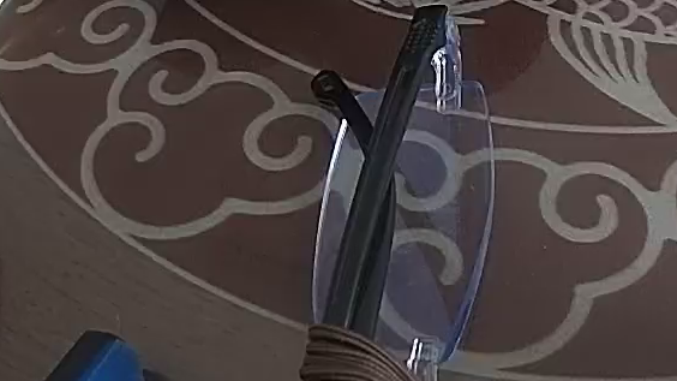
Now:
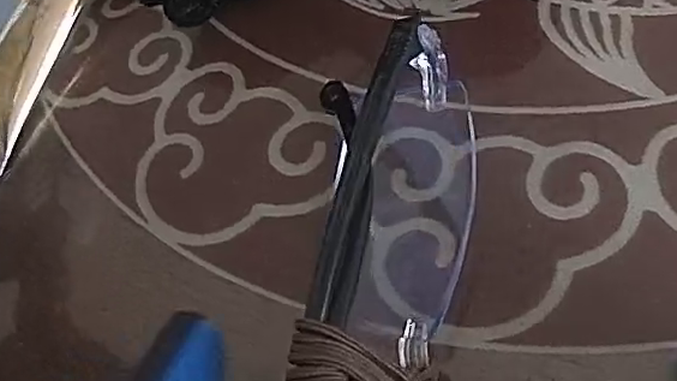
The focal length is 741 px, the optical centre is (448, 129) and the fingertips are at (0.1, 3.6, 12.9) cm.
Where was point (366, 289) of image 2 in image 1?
[381, 301]
